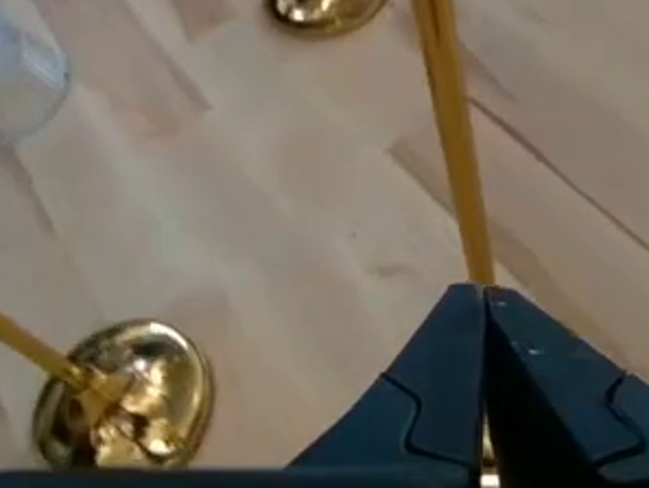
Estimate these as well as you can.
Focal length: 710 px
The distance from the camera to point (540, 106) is 11.6 in.
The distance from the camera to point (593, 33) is 12.1 in.
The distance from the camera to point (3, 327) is 8.5 in.
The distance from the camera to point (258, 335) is 10.8 in.
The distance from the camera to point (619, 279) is 9.7 in.
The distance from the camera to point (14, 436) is 11.1 in.
